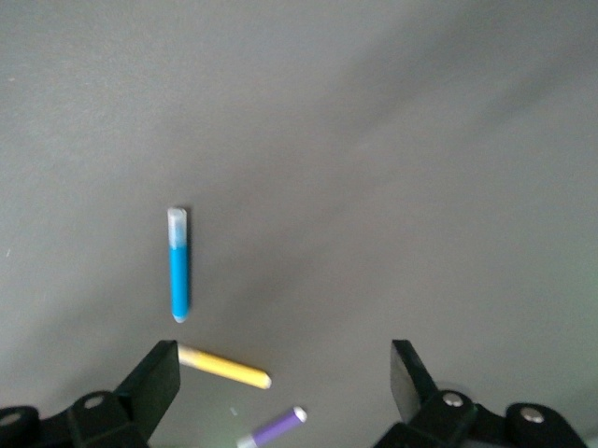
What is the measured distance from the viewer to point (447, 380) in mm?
496

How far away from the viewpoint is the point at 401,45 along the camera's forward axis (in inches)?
10.15

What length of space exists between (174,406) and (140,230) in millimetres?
281

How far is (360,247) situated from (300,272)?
0.065 m

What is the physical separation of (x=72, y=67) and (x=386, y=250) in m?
0.301

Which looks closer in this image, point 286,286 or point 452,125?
point 452,125

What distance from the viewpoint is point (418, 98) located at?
0.918 feet

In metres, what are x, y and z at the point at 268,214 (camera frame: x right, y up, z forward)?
(-0.030, 0.010, 0.327)

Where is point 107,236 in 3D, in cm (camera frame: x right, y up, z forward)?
(-17.6, -1.0, 32.7)

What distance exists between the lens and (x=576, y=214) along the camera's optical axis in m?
0.354

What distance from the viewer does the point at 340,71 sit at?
0.869ft

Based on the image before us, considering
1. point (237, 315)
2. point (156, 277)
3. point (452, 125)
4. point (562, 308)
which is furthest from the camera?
point (562, 308)

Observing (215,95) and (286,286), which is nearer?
(215,95)

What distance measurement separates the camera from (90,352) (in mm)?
411

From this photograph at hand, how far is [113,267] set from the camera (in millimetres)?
347

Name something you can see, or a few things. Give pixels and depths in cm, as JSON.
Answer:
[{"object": "blue marker", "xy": [177, 265], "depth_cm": 33.8}]

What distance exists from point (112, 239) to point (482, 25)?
1.140 feet

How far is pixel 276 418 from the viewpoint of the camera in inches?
20.14
